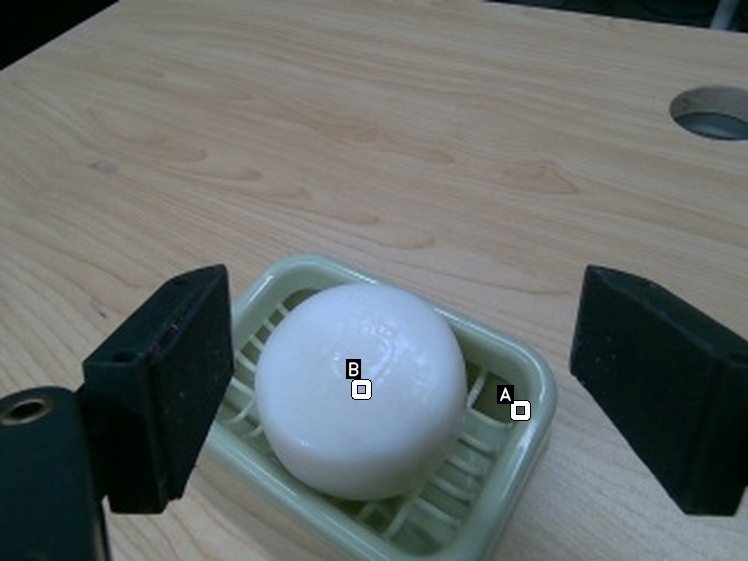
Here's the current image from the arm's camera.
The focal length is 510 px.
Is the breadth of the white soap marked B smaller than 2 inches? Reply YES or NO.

NO

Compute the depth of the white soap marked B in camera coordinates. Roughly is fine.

~6 inches

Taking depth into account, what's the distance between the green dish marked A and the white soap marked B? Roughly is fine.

~2 inches

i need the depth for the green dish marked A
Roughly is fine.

~6 inches

